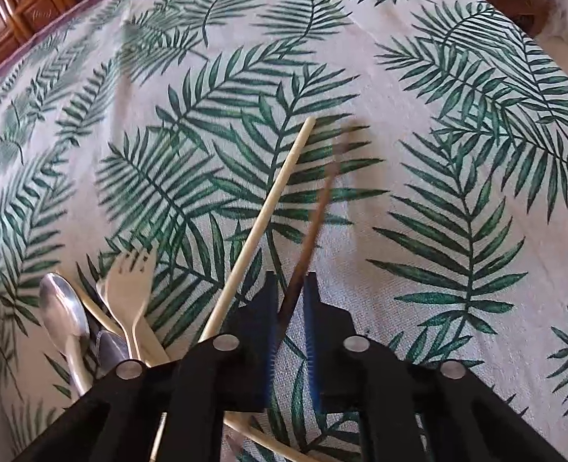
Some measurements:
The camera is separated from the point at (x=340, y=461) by 11 cm.
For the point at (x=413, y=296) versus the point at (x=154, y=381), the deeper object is the point at (x=413, y=296).
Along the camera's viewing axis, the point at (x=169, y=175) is 17 cm out.
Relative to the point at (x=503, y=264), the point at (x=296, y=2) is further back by 10 cm.
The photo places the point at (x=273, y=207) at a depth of 15 cm.
